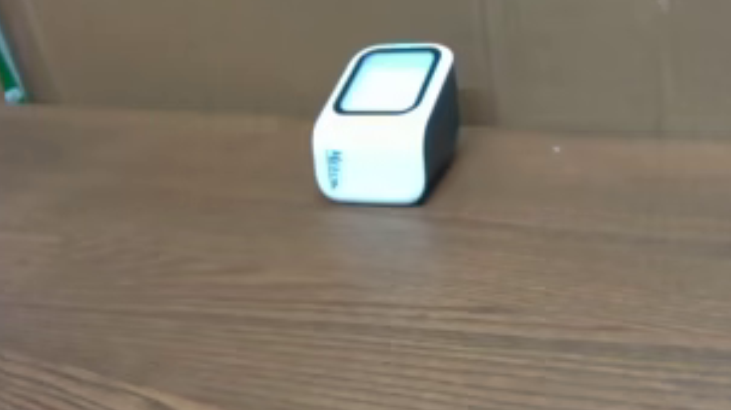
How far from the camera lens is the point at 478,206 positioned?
0.556 metres

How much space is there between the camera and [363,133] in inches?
22.40

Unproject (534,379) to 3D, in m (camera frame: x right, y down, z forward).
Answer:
(0.084, 0.086, 0.381)

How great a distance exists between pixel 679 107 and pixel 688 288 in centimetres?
22.0

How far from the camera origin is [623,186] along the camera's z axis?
1.776 ft

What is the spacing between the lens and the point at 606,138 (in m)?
0.619

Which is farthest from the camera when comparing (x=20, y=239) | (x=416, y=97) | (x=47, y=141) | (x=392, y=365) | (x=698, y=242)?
(x=47, y=141)

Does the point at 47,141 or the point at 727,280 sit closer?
the point at 727,280

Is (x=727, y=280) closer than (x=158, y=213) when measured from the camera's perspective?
Yes

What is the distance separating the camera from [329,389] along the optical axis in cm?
40.9

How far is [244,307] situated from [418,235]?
12.4 cm

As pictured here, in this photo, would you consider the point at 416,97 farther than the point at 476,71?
No

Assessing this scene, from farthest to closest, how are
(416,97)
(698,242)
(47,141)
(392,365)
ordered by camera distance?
(47,141) → (416,97) → (698,242) → (392,365)

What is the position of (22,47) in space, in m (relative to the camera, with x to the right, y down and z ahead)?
(-0.445, -0.210, 1.082)

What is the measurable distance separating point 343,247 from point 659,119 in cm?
27.5

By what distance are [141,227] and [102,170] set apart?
160 mm

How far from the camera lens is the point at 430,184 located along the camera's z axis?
0.602 meters

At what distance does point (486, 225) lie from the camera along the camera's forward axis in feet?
1.734

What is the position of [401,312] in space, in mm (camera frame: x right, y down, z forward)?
(23, 62, 456)

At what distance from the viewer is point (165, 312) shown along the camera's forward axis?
1.665 ft

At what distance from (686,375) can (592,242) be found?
0.134 meters

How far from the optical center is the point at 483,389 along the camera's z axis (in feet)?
1.260

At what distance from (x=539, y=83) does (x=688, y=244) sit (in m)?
0.233
